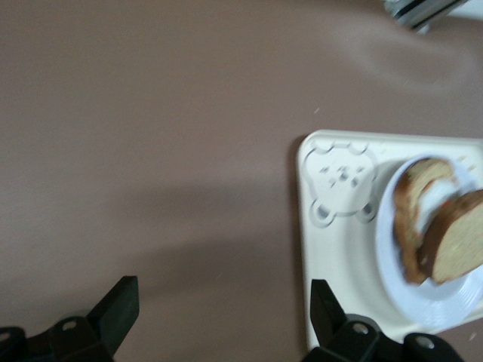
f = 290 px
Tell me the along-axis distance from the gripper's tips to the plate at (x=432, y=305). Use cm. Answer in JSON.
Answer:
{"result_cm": 21.6}
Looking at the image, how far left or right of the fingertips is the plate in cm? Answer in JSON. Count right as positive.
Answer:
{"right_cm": 26.3}
